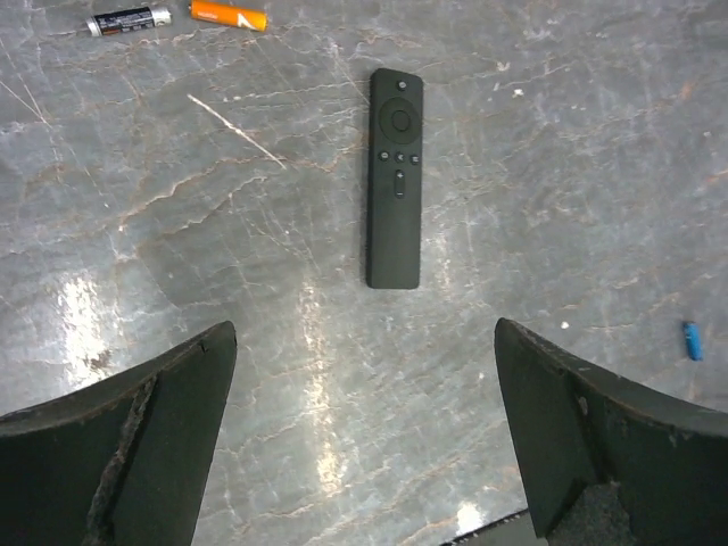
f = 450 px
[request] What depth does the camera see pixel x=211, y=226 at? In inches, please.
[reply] 11 inches
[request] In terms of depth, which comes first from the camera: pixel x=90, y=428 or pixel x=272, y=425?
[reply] pixel x=90, y=428
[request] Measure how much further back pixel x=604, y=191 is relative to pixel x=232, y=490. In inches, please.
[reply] 5 inches
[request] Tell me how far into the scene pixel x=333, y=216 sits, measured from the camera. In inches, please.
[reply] 12 inches
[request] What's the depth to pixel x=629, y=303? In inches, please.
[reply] 17 inches
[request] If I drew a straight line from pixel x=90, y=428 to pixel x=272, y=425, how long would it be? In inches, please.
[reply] 9 inches
